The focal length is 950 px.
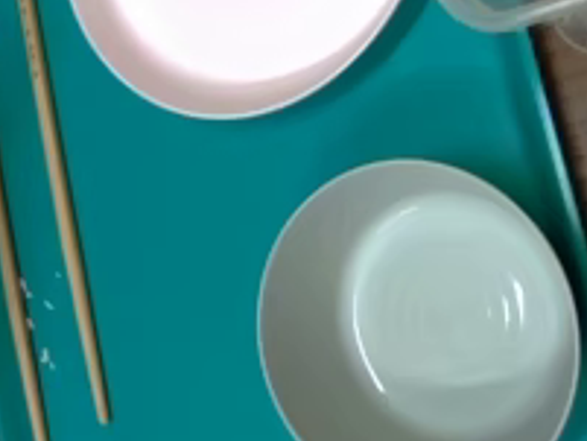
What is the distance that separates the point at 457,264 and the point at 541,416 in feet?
0.21

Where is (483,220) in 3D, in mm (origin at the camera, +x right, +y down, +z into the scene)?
(72, 0, 354)

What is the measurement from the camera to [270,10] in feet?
1.30

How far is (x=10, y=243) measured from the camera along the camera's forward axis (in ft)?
1.59

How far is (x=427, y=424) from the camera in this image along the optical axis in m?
0.37

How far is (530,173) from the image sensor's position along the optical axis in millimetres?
345

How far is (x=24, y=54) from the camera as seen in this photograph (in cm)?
47.8

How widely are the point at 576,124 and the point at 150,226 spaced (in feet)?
0.66

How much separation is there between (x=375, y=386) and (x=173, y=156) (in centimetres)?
13.7

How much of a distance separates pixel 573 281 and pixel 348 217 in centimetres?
8.8

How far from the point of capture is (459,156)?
0.36 m

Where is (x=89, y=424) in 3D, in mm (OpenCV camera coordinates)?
(-94, 94, 466)

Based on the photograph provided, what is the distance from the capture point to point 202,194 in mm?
424

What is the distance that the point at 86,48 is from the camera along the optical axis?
1.500 ft

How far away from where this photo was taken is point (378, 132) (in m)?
0.38

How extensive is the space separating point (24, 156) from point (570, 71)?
0.28m

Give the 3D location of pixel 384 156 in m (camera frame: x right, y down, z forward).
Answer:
(0.037, -0.026, 0.377)

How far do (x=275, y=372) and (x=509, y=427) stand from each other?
9.0 cm
